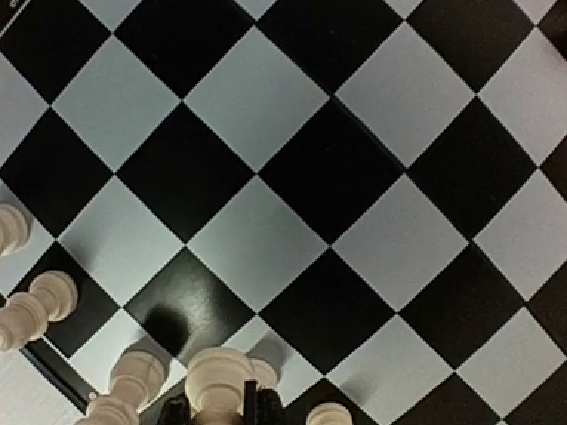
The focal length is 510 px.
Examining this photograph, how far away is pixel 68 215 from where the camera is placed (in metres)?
0.16

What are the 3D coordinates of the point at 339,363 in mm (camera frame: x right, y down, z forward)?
(19, 50, 163)

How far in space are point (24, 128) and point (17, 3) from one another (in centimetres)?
4.3

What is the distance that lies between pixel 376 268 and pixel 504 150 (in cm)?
5.4

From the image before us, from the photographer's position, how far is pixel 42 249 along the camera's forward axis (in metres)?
0.16

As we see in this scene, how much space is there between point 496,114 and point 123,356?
144mm

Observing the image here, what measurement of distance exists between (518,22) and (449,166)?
2.02 inches

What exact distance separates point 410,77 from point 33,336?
0.14m

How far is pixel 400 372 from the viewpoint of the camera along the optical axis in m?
0.16

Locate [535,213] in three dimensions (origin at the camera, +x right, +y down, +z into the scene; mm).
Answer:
(82, 2, 153)

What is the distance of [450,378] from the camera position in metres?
0.16

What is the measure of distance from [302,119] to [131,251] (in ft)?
0.22

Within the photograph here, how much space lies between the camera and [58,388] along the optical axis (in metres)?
0.17

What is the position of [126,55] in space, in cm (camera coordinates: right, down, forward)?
(-4.8, -4.8, 14.7)

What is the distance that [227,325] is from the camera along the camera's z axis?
161 millimetres

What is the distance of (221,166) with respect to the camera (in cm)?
15.2

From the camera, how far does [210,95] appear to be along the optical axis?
0.15 metres

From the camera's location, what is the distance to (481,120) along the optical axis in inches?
5.82
